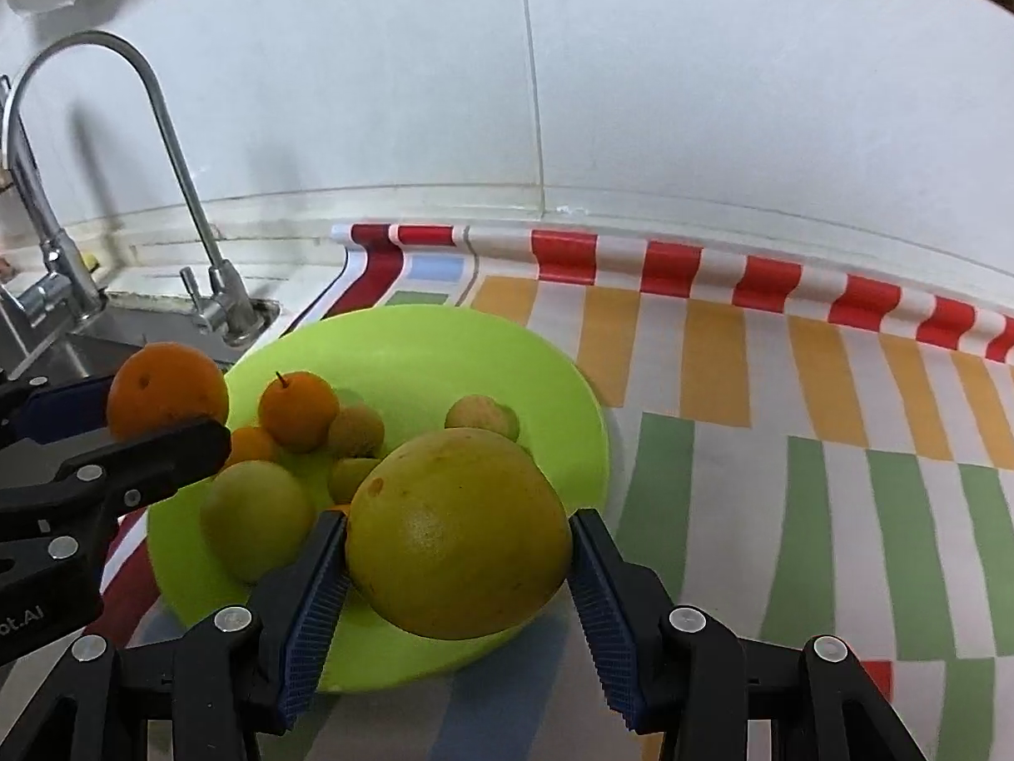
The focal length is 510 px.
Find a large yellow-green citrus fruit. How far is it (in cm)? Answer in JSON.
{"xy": [459, 534], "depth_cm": 9.2}
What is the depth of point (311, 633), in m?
0.078
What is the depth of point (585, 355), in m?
0.284
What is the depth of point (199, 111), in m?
0.362
